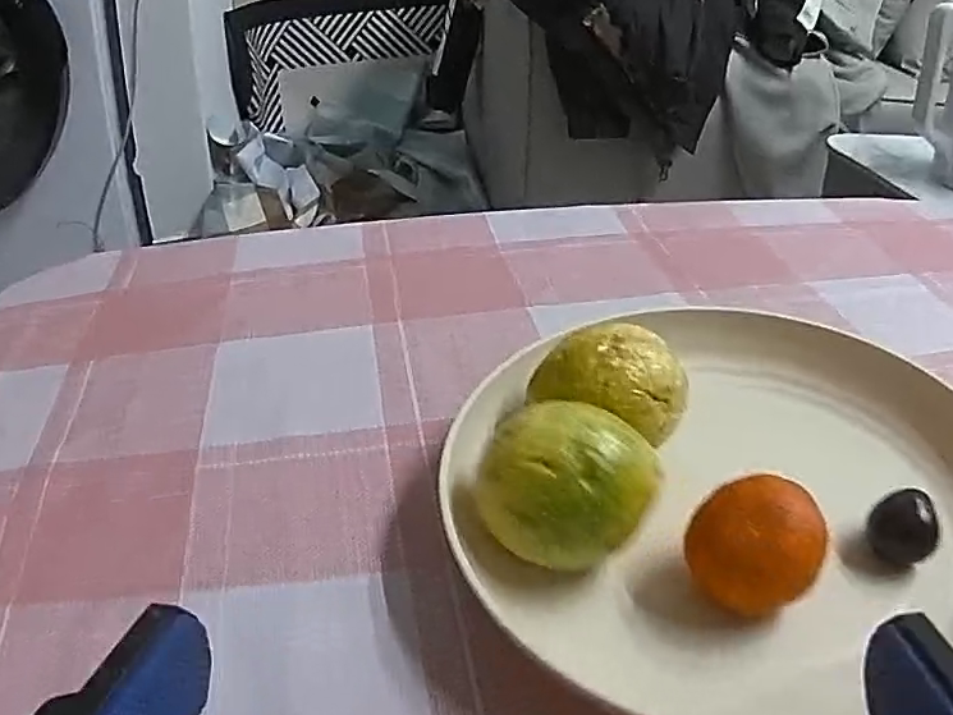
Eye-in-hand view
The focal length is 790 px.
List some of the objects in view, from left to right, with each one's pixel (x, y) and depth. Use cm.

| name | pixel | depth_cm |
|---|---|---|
| green yellow citrus fruit | [560, 485] | 20.6 |
| green yellow citrus fruit | [627, 371] | 24.6 |
| orange tangerine | [756, 544] | 20.3 |
| dark purple grape | [903, 528] | 22.4 |

